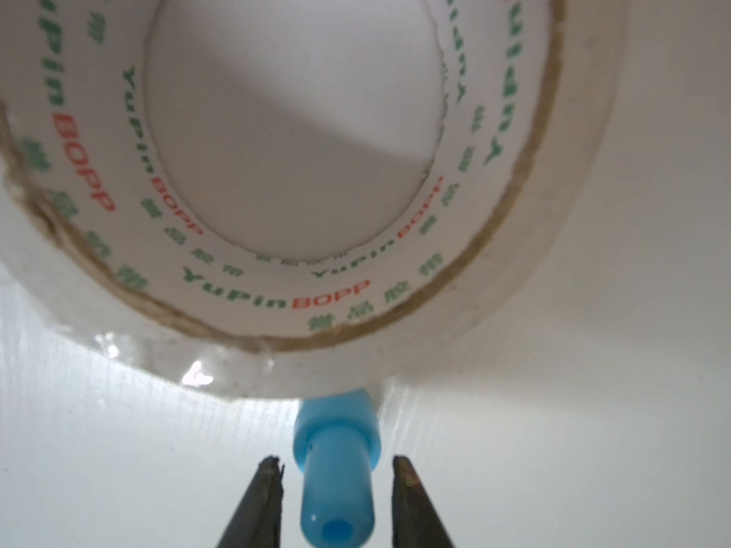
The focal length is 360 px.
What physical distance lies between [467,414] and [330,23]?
11.4 cm

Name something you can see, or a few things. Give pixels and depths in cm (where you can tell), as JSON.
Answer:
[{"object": "white table", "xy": [647, 409], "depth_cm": 13.1}, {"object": "tape roll", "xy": [160, 352]}, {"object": "blue stamp", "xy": [334, 485], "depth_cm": 8.0}]

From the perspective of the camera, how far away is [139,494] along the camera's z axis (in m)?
0.12

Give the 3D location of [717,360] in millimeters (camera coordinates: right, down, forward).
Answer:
(116, 27, 129)

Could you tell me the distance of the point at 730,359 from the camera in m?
0.13

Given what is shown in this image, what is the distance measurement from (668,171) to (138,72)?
14.1 cm

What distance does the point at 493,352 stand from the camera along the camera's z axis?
0.12 m

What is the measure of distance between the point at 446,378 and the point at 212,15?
0.11m

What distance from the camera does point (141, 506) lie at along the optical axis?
117 millimetres

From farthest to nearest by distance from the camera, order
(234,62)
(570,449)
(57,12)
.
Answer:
(570,449) > (234,62) > (57,12)

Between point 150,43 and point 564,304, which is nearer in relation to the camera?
point 150,43

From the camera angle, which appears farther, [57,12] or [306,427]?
[306,427]

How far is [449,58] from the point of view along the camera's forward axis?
88 millimetres

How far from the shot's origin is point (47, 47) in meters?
0.06

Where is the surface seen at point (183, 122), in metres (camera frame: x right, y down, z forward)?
(-0.045, -0.035, 0.085)

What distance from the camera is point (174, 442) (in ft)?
0.37

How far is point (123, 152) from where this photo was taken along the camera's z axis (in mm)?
74

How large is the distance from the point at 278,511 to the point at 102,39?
0.11 m
